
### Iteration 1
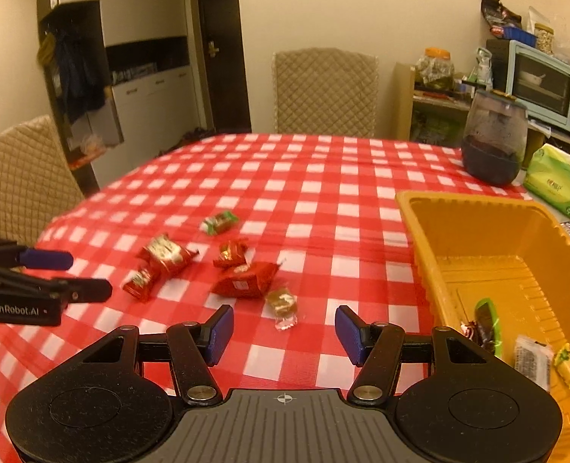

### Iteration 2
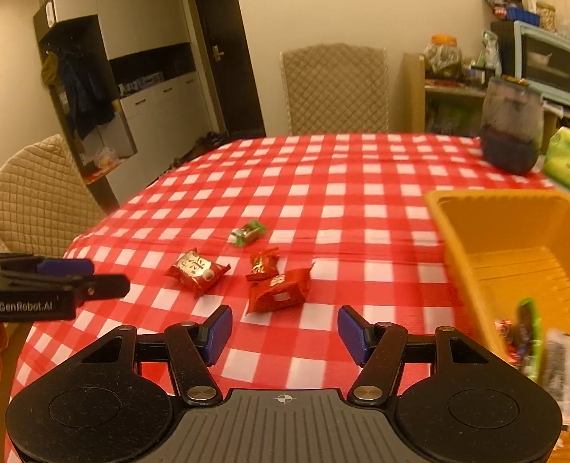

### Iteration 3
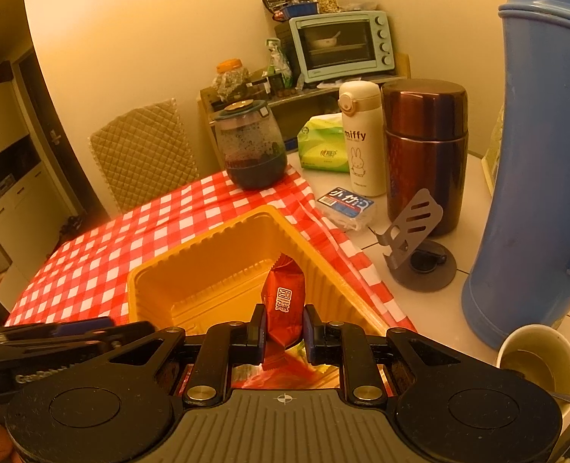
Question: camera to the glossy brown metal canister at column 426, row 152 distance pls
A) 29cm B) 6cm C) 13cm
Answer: A

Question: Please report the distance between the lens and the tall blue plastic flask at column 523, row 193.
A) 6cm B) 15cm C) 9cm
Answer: B

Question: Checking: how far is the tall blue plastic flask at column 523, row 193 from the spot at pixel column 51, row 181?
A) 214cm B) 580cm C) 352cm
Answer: C

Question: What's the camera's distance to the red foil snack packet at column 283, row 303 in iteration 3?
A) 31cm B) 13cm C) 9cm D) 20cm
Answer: B

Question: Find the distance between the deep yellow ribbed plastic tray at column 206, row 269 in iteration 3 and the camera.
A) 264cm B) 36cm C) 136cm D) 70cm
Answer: B

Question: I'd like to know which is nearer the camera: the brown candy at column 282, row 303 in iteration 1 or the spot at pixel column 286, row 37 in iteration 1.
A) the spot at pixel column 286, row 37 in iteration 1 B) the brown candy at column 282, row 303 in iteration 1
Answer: B

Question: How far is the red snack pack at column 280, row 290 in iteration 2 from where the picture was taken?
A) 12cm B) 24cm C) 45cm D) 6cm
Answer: B

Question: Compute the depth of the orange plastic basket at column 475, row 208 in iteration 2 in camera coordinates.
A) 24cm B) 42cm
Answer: A

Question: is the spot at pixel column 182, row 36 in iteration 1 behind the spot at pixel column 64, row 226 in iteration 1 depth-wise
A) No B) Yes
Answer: B

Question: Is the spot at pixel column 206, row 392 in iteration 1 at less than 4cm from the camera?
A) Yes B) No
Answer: B

